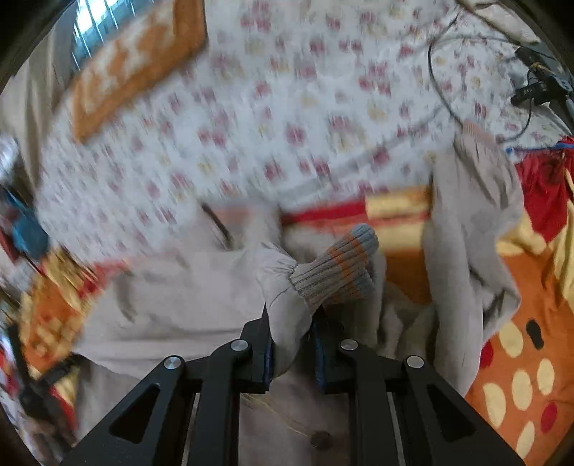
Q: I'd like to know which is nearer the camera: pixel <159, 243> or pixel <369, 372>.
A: Pixel <369, 372> is in front.
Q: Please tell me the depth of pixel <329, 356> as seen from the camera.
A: Estimated at 7.4 centimeters.
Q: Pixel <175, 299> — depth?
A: Maybe 24.7 centimeters.
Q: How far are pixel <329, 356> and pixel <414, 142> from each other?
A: My estimate is 29.5 centimeters.
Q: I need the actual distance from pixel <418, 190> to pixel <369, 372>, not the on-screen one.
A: It's about 28.1 centimeters.
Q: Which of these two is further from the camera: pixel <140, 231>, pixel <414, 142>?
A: Pixel <140, 231> is the more distant one.
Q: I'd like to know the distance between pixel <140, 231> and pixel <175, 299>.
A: Straight line: 19.8 centimeters.
